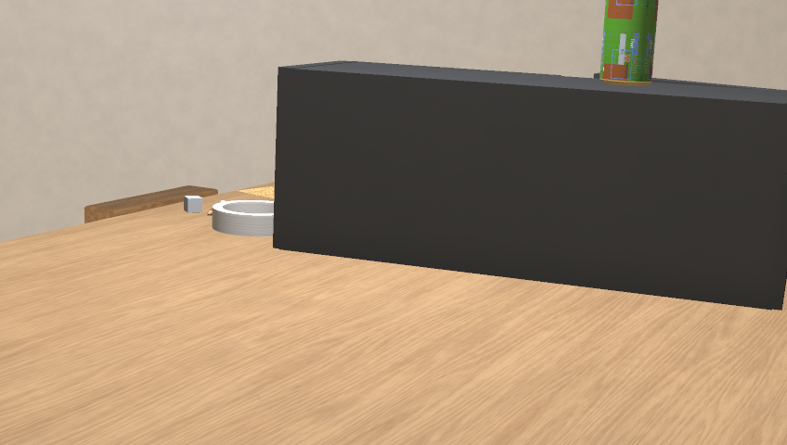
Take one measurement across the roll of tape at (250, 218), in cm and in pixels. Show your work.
Real span ≈ 7.1 cm
Endpoints: (212, 218), (273, 218)
Span in pixels = 273 − 212 = 61 px
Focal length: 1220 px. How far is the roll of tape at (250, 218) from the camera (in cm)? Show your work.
Depth = focal length × real span ÷ span in pixels = 1220 × 7.1 ÷ 61 = 142.0 cm
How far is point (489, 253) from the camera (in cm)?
122.1
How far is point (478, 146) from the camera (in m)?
1.207
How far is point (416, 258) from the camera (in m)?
1.248
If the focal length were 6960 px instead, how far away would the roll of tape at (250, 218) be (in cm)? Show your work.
Depth = focal length × real span ÷ span in pixels = 6960 × 7.1 ÷ 61 = 810.1 cm
